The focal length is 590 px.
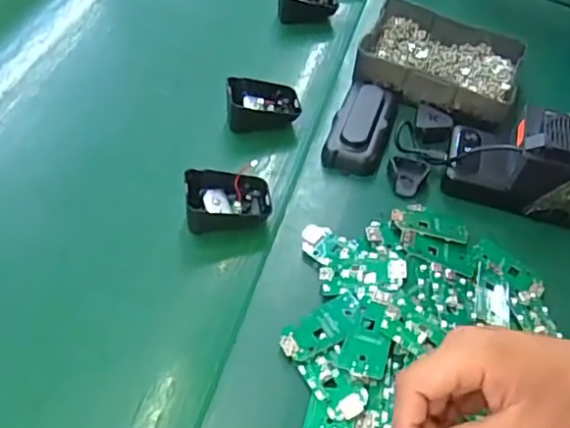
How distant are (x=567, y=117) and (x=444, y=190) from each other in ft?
0.395

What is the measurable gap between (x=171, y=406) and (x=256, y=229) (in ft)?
0.490

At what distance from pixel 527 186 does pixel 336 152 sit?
0.166 m

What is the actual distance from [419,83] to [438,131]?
2.03 inches

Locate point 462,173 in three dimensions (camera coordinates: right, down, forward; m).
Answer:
(0.156, -0.036, 0.499)

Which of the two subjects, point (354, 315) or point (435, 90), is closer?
point (354, 315)

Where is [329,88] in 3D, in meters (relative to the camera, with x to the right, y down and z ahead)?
(0.048, -0.131, 0.605)

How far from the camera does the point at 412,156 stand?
52.4cm

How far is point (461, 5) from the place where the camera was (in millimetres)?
738

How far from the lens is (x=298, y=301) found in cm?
43.9

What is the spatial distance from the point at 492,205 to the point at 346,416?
0.236 meters

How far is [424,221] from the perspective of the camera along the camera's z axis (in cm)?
47.8

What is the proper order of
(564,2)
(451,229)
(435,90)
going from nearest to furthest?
(451,229) < (435,90) < (564,2)

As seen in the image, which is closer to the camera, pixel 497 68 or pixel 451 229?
pixel 451 229

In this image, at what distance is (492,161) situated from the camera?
48.5 centimetres

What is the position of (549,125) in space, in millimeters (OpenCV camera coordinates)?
(220, -74, 463)

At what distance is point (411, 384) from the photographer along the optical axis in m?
0.290

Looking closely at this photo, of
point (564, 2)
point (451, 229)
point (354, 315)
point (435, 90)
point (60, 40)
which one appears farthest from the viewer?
point (564, 2)

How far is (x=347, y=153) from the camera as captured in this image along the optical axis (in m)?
0.514

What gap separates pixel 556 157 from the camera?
452mm

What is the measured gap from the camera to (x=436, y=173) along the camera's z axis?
0.522 m

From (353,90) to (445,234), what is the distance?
187mm

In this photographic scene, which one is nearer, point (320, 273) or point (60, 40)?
point (320, 273)
